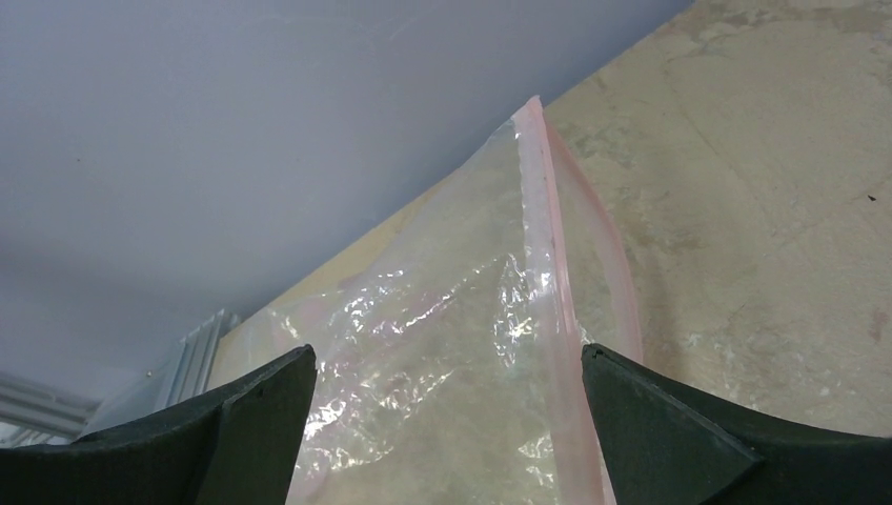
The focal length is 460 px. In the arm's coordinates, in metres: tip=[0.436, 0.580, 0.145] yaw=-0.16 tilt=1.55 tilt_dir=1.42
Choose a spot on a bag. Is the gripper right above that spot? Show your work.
Bag: at (450, 420)
Going straight down, the gripper lands at: (585, 447)
Offset right in the picture ≈ -0.080 m
Offset up in the picture ≈ 0.034 m
Picture right, in the arm's axes = (cos(yaw), sin(yaw)) = (cos(-0.16), sin(-0.16)) = (0.987, -0.159)
Picture up, in the arm's axes = (-sin(yaw), cos(yaw)) = (0.159, 0.987)
Move = offset right × picture right + offset up × picture up = -0.080 × (0.987, -0.159) + 0.034 × (0.159, 0.987) = (-0.074, 0.046) m
Goal = tip + move = (0.436, 0.580) + (-0.074, 0.046) = (0.362, 0.626) m
Distance to move = √((-0.074)² + 0.046²) = 0.087 m
Lined up (within 0.02 m)? 0.087 ≥ 0.02, so no
